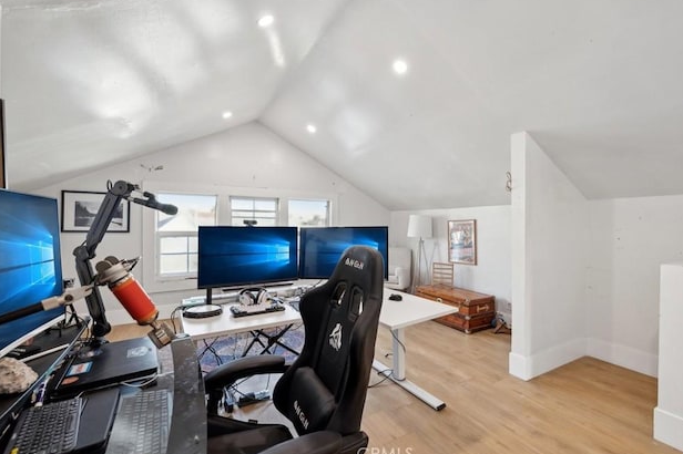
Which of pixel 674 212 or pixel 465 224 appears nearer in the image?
pixel 674 212

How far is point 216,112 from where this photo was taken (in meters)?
3.47

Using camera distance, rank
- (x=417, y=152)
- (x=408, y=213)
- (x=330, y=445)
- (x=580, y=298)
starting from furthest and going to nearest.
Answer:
1. (x=408, y=213)
2. (x=417, y=152)
3. (x=580, y=298)
4. (x=330, y=445)

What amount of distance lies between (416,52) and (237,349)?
3232 millimetres

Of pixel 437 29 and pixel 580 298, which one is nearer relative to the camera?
pixel 437 29

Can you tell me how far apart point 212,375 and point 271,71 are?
2673mm

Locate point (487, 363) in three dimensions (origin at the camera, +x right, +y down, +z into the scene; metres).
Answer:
(1.37, 1.28, 2.82)

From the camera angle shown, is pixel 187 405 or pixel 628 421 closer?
pixel 187 405

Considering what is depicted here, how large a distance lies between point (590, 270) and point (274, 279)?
3076 mm

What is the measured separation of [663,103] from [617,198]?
1.18 meters

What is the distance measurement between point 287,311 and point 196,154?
3309mm

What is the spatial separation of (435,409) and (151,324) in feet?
6.39

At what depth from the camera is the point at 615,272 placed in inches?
111

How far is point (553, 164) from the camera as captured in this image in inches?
109

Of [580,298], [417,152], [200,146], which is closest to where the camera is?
[580,298]

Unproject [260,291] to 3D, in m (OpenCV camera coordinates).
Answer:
(-0.57, 0.46, 2.14)

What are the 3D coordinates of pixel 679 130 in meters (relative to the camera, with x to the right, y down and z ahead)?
(2.25, -0.65, 2.00)

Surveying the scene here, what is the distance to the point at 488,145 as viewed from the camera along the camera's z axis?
2.98m

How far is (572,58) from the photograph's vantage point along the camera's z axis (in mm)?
1908

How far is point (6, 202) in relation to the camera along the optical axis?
93 centimetres

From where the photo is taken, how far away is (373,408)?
2165 millimetres

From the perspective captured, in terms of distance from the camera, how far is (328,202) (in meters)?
5.39

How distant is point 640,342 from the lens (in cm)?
264
